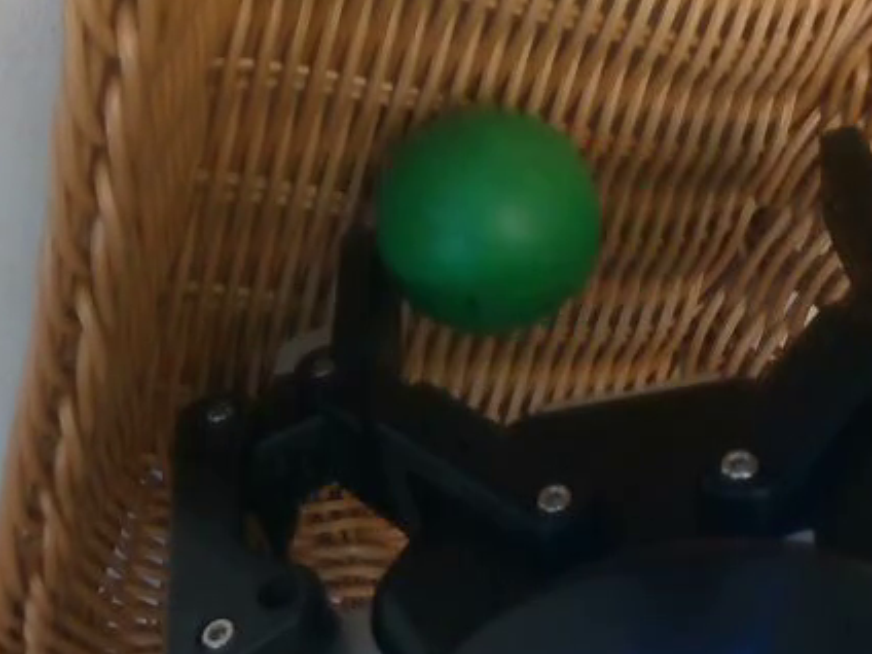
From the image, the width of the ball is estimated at four centimetres.
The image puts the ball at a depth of twenty-three centimetres.
